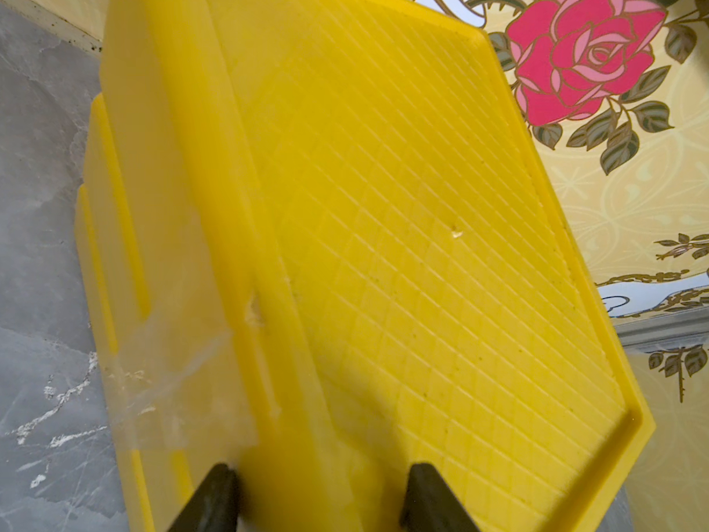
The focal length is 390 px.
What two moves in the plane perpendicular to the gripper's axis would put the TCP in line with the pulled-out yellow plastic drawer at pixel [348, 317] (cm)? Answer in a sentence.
The alignment correction needed for the pulled-out yellow plastic drawer in the gripper's frame is 1.0 cm to the right and 2.5 cm up.
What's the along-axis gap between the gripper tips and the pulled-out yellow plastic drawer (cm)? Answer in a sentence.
Looking down the gripper's axis, the fingertips are behind the pulled-out yellow plastic drawer by 3.2 cm.
